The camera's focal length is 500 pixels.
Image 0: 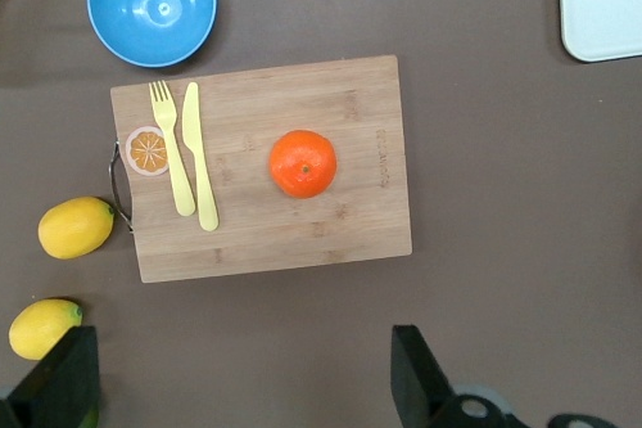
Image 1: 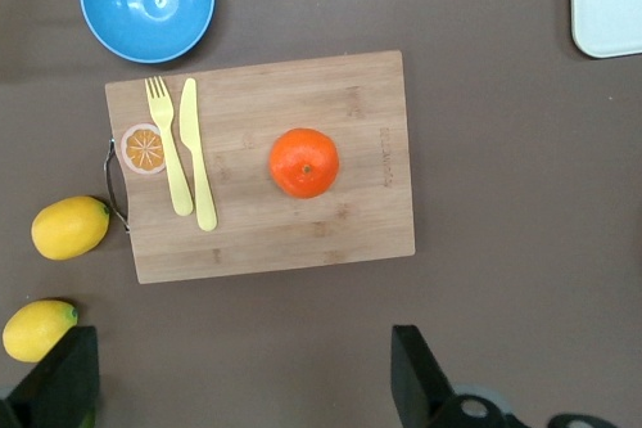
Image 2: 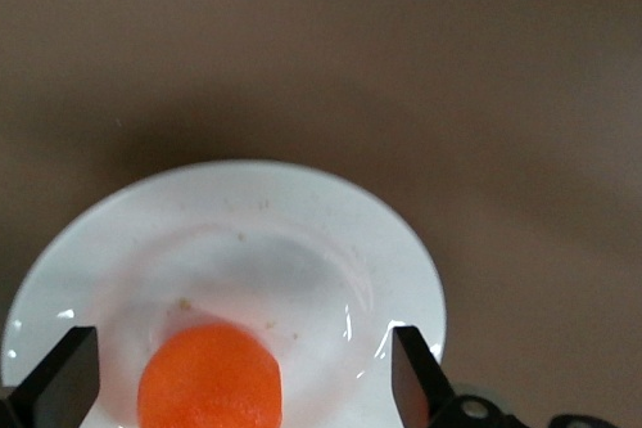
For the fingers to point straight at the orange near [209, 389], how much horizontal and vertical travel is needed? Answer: 2.2 centimetres to the left and 5.6 centimetres down
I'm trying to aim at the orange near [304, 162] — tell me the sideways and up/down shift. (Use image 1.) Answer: 3.7 centimetres to the right and 1.7 centimetres up
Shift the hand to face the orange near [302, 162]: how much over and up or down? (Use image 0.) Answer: 3.6 centimetres to the right and 1.5 centimetres up
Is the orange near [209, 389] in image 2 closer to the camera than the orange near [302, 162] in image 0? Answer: Yes
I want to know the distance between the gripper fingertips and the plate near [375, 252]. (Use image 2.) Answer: 10.9 centimetres
